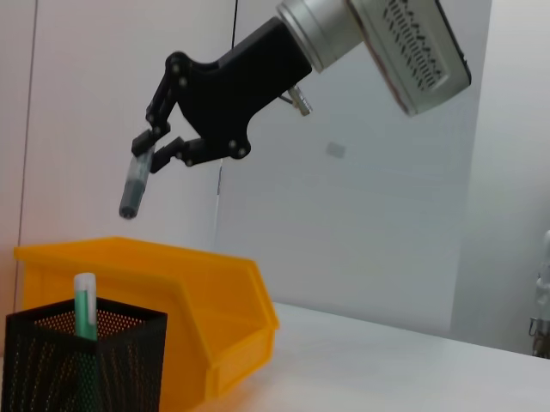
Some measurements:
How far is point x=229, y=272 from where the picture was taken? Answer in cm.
roughly 53 cm
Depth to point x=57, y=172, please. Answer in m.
roughly 0.58 m
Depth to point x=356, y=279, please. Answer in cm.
roughly 82 cm
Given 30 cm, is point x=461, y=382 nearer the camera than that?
no
